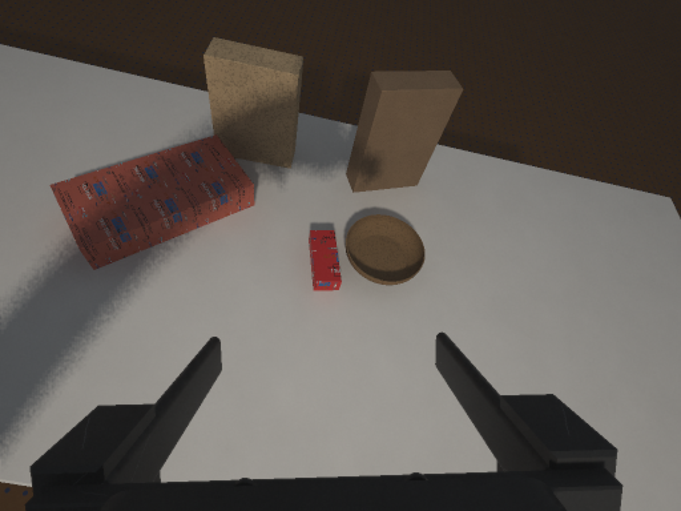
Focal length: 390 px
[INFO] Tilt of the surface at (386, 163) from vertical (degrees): 0
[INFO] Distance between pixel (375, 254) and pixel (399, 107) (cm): 19.2
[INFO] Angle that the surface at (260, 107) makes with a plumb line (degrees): 0
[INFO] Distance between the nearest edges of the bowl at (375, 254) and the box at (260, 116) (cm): 14.8
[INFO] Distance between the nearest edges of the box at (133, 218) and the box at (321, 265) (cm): 9.4
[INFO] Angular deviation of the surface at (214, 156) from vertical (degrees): 90
